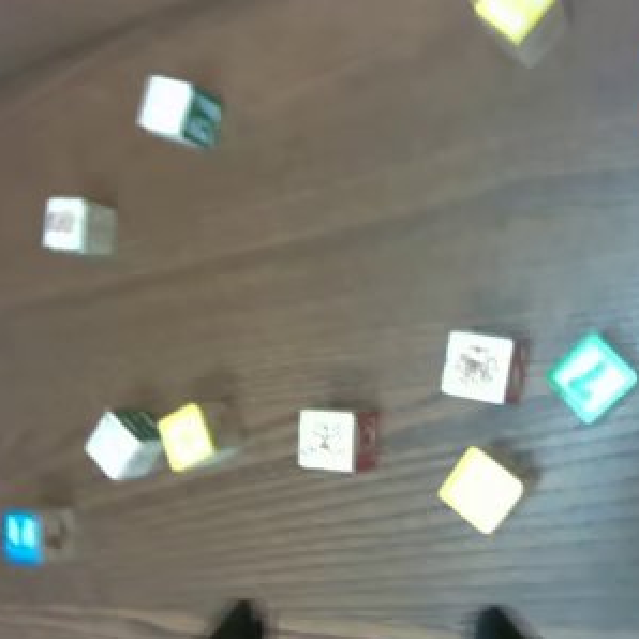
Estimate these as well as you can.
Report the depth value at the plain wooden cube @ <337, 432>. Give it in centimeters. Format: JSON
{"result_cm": 35.0}
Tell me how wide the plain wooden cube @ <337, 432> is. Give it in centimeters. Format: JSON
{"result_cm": 4.0}
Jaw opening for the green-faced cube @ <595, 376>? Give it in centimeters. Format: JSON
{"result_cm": 2.9}
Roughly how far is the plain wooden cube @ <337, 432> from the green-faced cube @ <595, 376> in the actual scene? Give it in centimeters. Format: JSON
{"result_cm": 12.8}
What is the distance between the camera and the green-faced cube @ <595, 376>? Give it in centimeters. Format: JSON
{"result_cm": 29.8}
